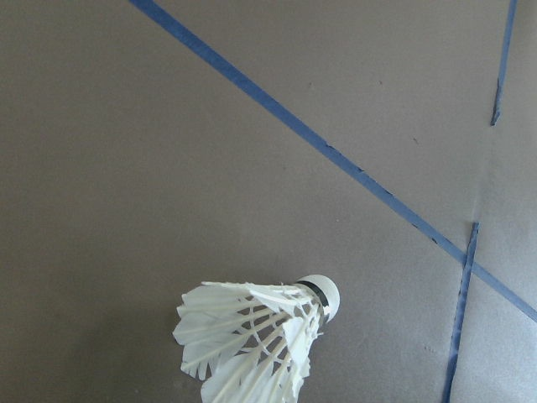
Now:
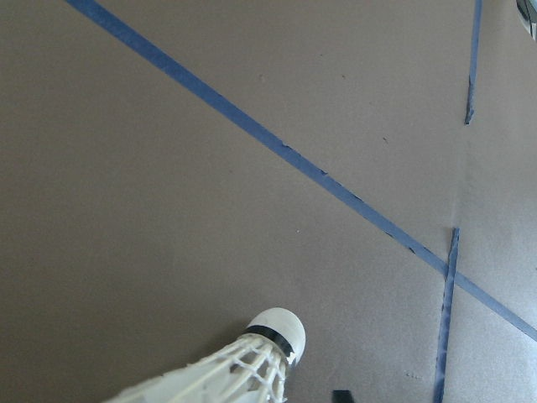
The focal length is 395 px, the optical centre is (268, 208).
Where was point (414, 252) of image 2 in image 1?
[436, 242]
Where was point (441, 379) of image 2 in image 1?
[455, 355]
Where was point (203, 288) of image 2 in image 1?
[261, 264]
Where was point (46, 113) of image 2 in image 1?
[145, 119]
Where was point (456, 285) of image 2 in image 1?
[473, 274]
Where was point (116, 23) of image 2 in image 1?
[195, 41]
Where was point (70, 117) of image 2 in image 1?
[162, 122]
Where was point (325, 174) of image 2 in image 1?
[362, 171]
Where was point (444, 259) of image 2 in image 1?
[463, 250]
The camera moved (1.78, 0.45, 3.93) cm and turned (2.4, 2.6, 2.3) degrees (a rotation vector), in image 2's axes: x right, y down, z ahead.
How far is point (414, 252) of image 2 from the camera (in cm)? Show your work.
In image 1: (436, 242)
Lens distortion: small
With the camera's turn undone = (436, 242) rotated by (-2.4, -2.6, -2.3) degrees = (417, 252)
Shift in x = 417 - 414 = 3 px, too small to triangulate
Estimated depth ~ 28.3 cm
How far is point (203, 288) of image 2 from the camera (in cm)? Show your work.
In image 1: (261, 264)
Lens distortion: small
With the camera's turn undone = (261, 264) rotated by (-2.4, -2.6, -2.3) degrees = (246, 282)
Shift in x = 246 - 203 = 43 px
Pixels from centre = 246 - 268 = -22 px
Depth = (focal length * move right - pixels from centre * move ahead) / shift = (395 * 1.78 - (-22) * 3.93) / 43 = (703.1 - (-86.46)) / 43 = 789.56 / 43 = 18.4 cm
